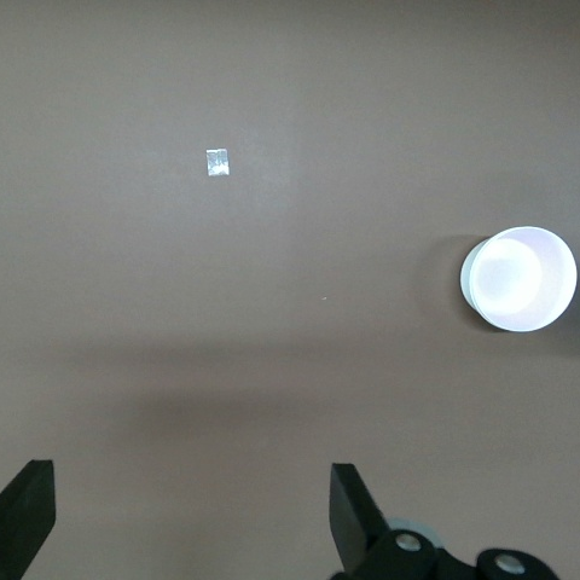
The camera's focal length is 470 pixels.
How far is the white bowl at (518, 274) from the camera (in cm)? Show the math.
Physical span ≈ 12.4 cm
Edges: (470, 305), (572, 254)
Span in pixels = √((572 - 470)² + (305 - 254)²) = 114 px
Distance from the camera = focal length × physical span / span in pixels = 470 × 12.4 / 114 = 51.1 cm
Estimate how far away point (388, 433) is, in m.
0.59
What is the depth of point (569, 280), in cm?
52.6
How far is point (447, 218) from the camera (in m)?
0.56
